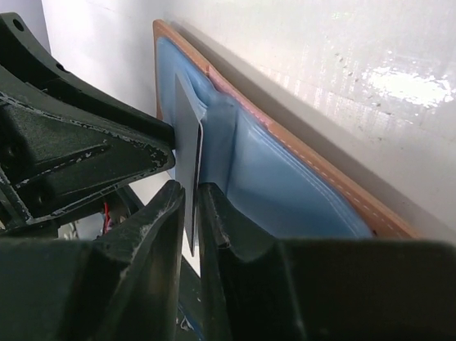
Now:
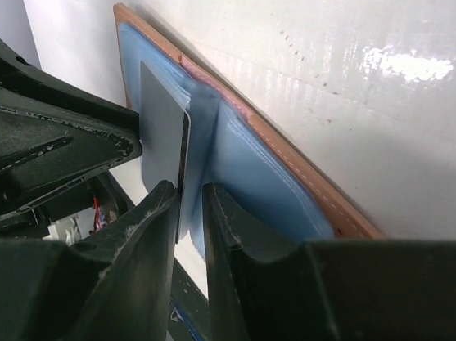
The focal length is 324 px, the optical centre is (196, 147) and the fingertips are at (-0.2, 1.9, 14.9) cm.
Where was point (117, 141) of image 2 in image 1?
[152, 152]
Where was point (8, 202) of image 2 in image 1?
[42, 206]
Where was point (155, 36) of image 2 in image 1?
[187, 48]
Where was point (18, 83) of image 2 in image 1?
[60, 90]
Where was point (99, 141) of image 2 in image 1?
[135, 151]
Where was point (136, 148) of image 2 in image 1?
[170, 160]
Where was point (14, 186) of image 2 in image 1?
[48, 190]
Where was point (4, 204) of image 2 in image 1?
[39, 207]
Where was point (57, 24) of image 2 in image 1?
[80, 30]
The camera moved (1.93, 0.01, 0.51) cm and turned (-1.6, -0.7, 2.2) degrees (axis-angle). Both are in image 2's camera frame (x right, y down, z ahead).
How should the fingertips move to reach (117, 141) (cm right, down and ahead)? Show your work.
In image 1: (152, 152)
Lens distortion: small
With the camera's turn undone = (152, 152) rotated by (1.6, 0.7, -2.2) degrees = (156, 145)
Parallax in x = 156 - 117 = 39 px
Pixels from centre = 156 - 196 = -40 px
Depth = (focal length * move right - pixels from centre * move ahead) / parallax = (324 * 1.93 - (-40) * 0.51) / 39 = (625.32 - (-20.4)) / 39 = 645.72 / 39 = 16.6 cm
Right of the camera = (x - centre x) * depth / focal length = (117 - 196) * 16.6 / 324 = -4.0 cm
Down from the camera = (y - centre y) * depth / focal length = (141 - 147) * 16.6 / 324 = -0.3 cm
From the fingertips = (right, down, depth) - fingertips = (-4.0, -0.3, 16.6) - (-0.2, 1.9, 14.9) = (-3.8, -2.2, 1.7) cm
If I closed now, would that point be between the fingertips? no
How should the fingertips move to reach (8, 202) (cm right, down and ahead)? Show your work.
In image 1: (42, 206)
Lens distortion: small
With the camera's turn undone = (42, 206) rotated by (1.6, 0.7, -2.2) degrees = (50, 202)
Parallax in x = 50 - 8 = 42 px
Pixels from centre = 50 - 196 = -146 px
Depth = (focal length * move right - pixels from centre * move ahead) / parallax = (324 * 1.93 - (-146) * 0.51) / 42 = (625.32 - (-74.46)) / 42 = 699.78 / 42 = 16.7 cm
Right of the camera = (x - centre x) * depth / focal length = (8 - 196) * 16.7 / 324 = -9.7 cm
Down from the camera = (y - centre y) * depth / focal length = (202 - 147) * 16.7 / 324 = 2.8 cm
From the fingertips = (right, down, depth) - fingertips = (-9.7, 2.8, 16.7) - (-0.2, 1.9, 14.9) = (-9.5, 0.9, 1.8) cm
If I closed now, would that point be between the fingertips? no
